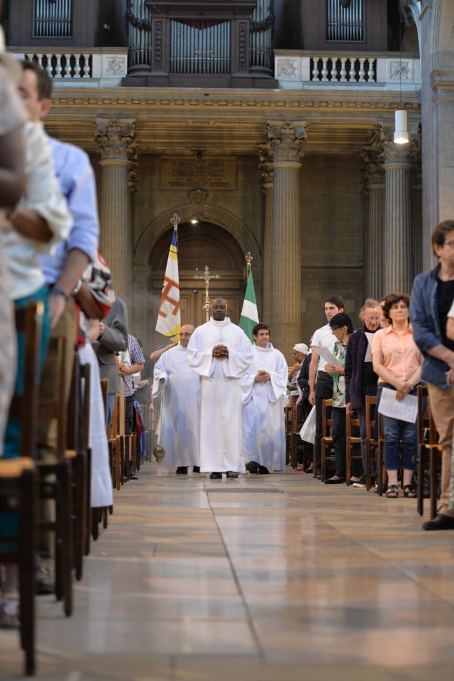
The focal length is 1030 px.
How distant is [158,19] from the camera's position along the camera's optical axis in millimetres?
22641

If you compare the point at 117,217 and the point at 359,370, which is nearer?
the point at 359,370

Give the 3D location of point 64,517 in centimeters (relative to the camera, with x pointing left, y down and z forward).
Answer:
(52, 57, 330)

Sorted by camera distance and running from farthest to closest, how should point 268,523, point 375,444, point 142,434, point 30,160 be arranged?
point 142,434 → point 375,444 → point 268,523 → point 30,160

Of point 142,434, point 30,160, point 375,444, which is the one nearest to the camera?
point 30,160

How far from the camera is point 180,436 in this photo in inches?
511

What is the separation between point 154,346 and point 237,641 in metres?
21.8

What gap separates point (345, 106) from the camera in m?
21.8

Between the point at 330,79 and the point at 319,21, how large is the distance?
49.9 inches

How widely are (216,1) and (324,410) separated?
1423 centimetres

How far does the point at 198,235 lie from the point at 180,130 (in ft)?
11.4

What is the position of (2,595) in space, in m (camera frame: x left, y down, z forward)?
(0.68, 0.77, 3.13)

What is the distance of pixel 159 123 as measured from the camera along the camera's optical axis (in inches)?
869

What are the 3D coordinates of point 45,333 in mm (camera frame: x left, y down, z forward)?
(546, -21, 3098)

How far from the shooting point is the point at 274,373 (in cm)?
1288

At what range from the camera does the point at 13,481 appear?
2570 mm

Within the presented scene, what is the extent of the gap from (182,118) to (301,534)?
17.3 metres

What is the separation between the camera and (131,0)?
76.3 ft

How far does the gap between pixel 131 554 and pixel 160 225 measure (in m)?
20.3

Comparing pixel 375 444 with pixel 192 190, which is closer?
pixel 375 444

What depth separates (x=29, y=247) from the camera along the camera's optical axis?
310 centimetres

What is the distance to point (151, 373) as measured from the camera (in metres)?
23.8
